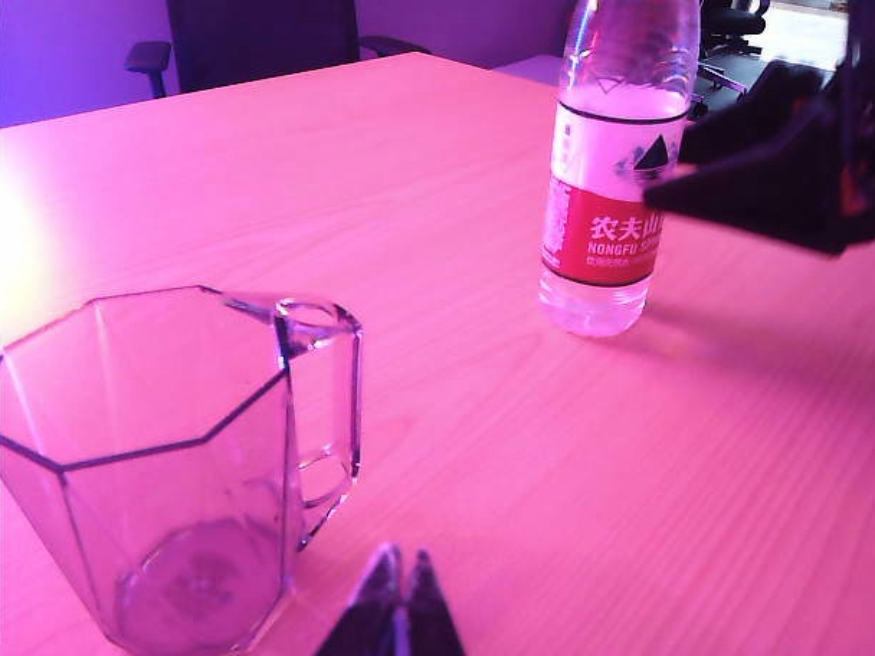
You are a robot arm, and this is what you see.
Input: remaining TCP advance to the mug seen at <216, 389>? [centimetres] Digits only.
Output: 12.3
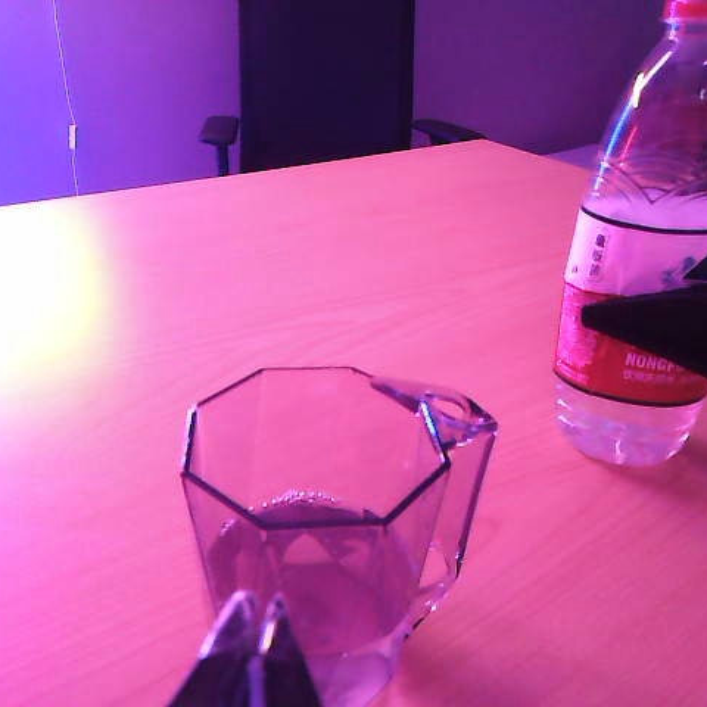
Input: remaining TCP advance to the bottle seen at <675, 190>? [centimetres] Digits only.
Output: 21.7
